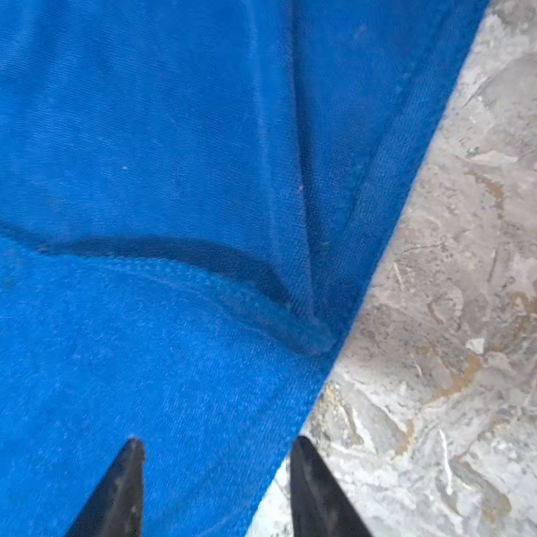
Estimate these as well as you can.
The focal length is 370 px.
Operator: Along the approach vector, what's the offset from the TCP to the blue towel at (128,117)? Use millimeters.
Robot: 109mm
Operator: teleop check: sideways distance from claw to the blue towel? Use millimeters.
Robot: Left: 37mm
Operator: In the image seen by the wrist camera, must the arm shift upward or downward to aim at the blue towel?
Robot: Up
